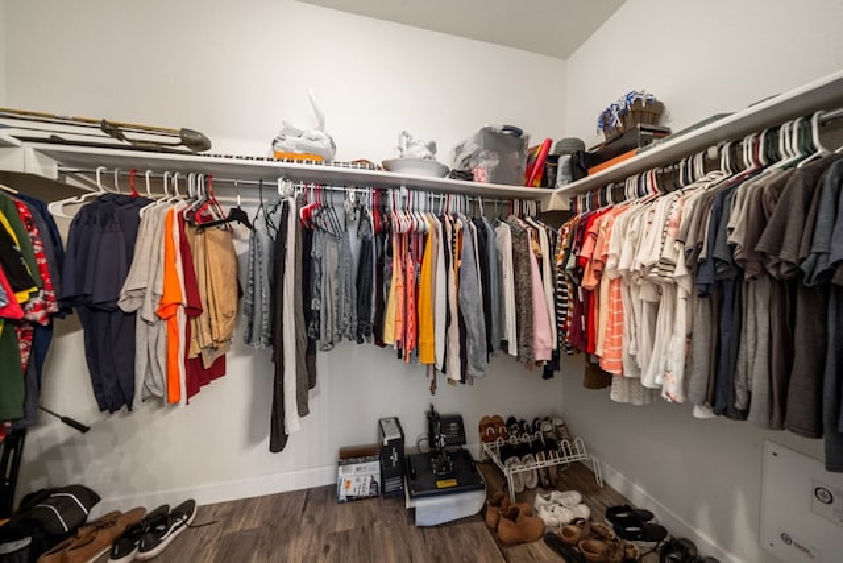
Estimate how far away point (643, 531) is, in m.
1.378
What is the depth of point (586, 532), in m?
1.359
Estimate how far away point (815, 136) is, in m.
0.782
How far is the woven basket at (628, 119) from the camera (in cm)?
137.4
